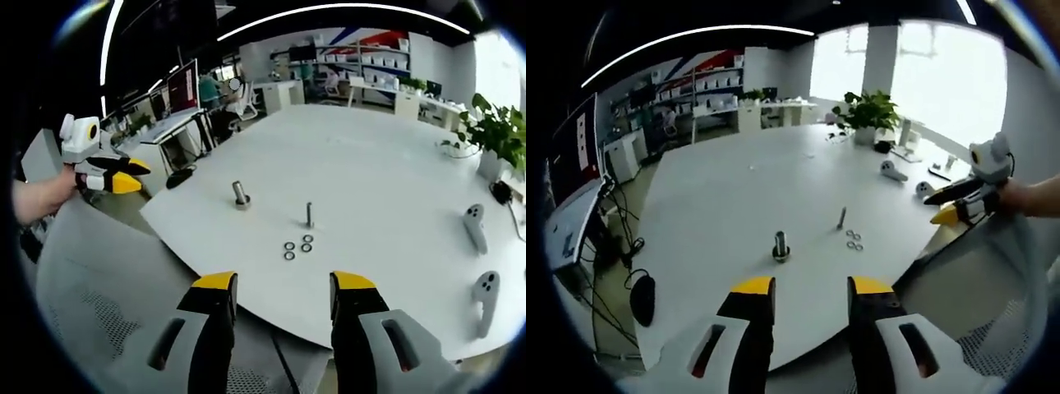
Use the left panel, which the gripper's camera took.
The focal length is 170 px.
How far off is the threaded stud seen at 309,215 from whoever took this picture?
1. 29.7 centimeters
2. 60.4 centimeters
1
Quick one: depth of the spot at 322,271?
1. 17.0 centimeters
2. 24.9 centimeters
2
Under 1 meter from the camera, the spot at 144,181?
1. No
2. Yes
1
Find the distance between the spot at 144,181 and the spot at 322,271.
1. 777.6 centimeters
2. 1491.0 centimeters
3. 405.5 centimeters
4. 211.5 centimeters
4
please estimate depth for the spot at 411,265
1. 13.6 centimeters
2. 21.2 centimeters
2
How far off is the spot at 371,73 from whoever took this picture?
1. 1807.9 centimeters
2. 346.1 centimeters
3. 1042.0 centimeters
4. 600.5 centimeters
2
